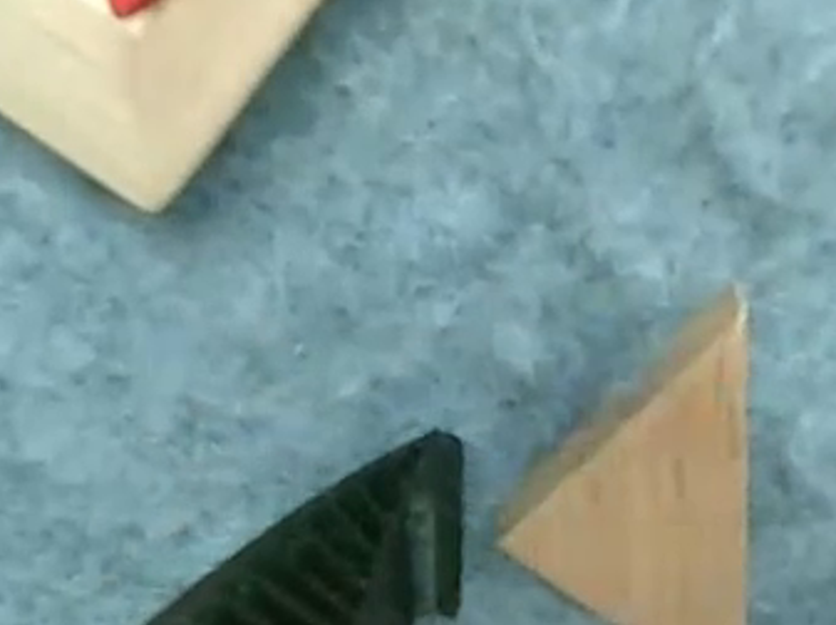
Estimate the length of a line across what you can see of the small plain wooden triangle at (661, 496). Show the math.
True span ≈ 2.4 cm
Edge pixels: (512, 496), (747, 496)
Span in pixels = 747 - 512 = 235 px
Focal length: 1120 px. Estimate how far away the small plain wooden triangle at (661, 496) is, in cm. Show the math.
Distance from the camera = focal length * true span / span in pixels = 1120 * 2.4 / 235 = 11.4 cm
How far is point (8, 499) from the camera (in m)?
0.119
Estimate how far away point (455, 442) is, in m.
0.113
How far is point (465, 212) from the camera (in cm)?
10.5
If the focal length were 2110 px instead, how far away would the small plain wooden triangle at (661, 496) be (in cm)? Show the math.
Distance from the camera = focal length * true span / span in pixels = 2110 * 2.4 / 235 = 21.5 cm
